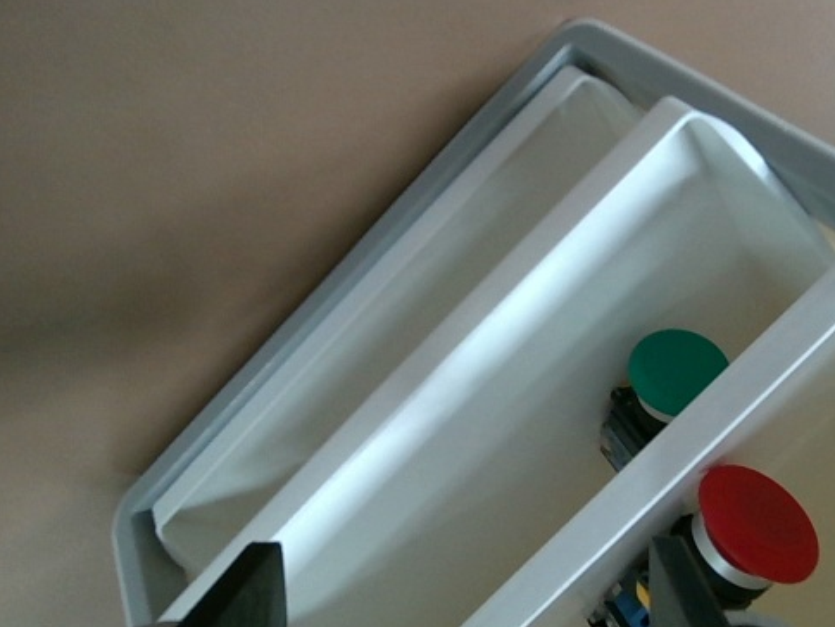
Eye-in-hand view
Is the red-capped button seen at (758, 524) to your left, gripper-wise?
A) No
B) Yes
Answer: A) No
My fingers vs the green-capped button seen at (677, 370): how far apart, left to right?
A) left 7cm
B) right 7cm
Answer: B) right 7cm
remaining gripper advance to the red-capped button seen at (758, 524)?
A) 2cm
B) 3cm
Answer: B) 3cm
In the gripper's own coordinates, how far up or down is the green-capped button seen at (677, 370) from its approach axis?
A) up 3cm
B) down 3cm
Answer: A) up 3cm
What's the forward offset of the green-capped button seen at (677, 370) from the fingertips along the tool axis?
A) 18cm
B) 8cm
Answer: B) 8cm
